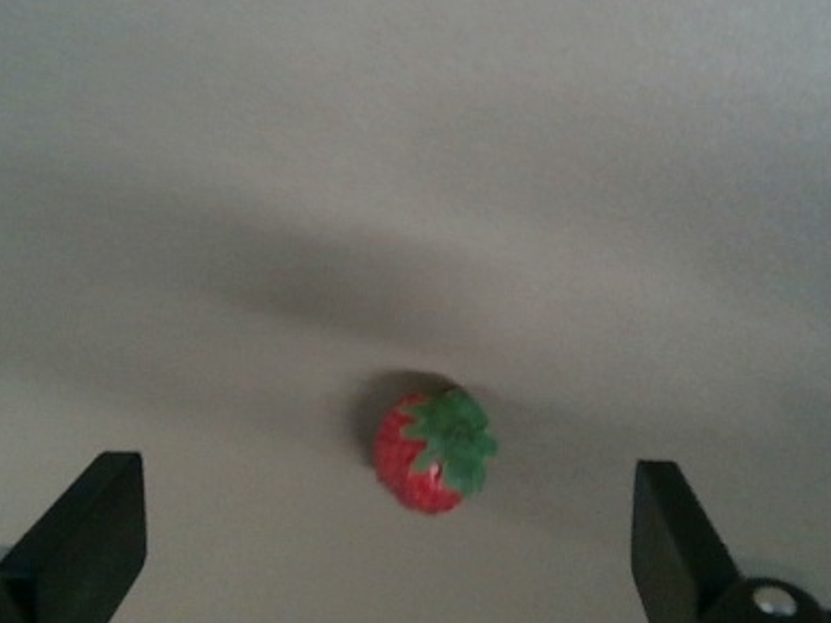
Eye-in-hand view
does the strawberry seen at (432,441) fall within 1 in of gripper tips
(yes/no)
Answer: No.
